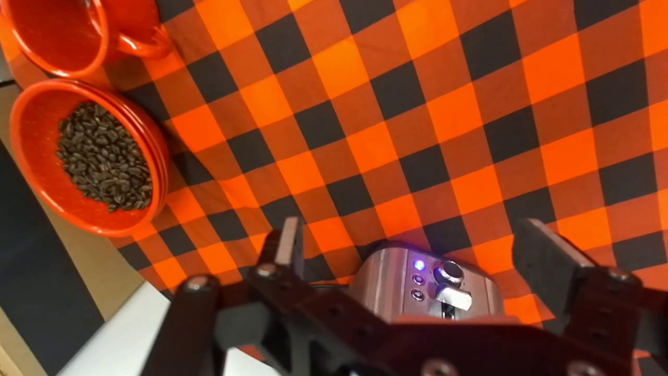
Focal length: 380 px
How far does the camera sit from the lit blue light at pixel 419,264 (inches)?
14.4
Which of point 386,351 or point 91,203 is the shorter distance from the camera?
point 386,351
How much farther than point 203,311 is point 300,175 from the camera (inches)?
11.7
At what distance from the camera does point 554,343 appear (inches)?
3.4
